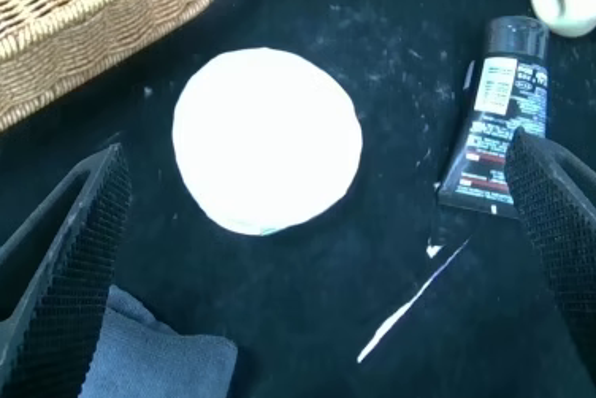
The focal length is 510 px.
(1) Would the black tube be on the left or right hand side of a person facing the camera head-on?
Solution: left
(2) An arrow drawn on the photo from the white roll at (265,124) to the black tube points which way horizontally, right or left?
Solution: right
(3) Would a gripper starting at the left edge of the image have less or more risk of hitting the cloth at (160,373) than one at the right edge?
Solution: more
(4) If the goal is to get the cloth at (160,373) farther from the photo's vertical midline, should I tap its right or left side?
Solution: right
